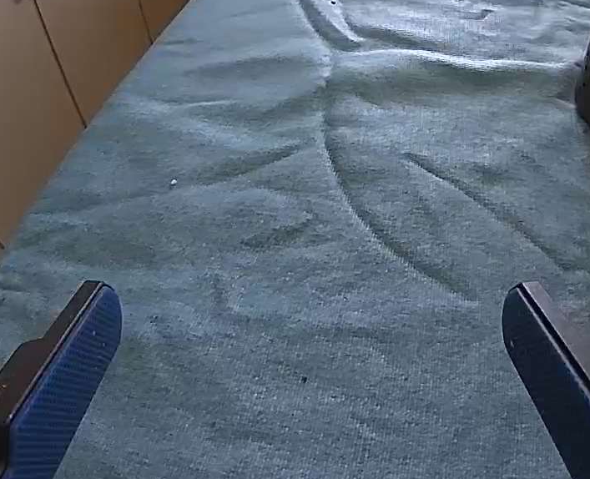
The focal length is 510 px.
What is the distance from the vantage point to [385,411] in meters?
0.185

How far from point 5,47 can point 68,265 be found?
85.9 cm

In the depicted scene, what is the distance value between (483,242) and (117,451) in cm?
18.1

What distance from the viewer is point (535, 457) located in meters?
0.165

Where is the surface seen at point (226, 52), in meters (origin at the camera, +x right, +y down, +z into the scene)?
(-0.048, -0.127, 0.336)

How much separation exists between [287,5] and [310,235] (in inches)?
8.88

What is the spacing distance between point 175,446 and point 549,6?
1.314 ft

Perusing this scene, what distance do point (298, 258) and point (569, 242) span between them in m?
0.129

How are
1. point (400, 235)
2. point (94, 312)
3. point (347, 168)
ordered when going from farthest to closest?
point (347, 168) → point (400, 235) → point (94, 312)

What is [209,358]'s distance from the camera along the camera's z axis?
0.668 feet

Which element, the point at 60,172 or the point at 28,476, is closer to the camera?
the point at 28,476

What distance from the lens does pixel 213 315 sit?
21.6 cm

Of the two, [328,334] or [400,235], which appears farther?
[400,235]

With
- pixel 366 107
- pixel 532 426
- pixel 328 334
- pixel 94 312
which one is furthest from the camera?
pixel 366 107

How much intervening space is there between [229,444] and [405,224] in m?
0.126

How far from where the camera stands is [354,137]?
274 mm

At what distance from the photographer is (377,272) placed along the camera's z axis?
0.224 m

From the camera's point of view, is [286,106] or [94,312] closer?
[94,312]

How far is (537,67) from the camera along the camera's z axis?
29.5 cm

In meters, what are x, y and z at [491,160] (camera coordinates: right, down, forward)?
(0.104, -0.039, 0.256)

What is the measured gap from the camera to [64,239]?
245 millimetres

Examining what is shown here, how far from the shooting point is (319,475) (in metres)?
0.172

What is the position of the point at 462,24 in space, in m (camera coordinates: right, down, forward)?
(0.123, -0.154, 0.337)
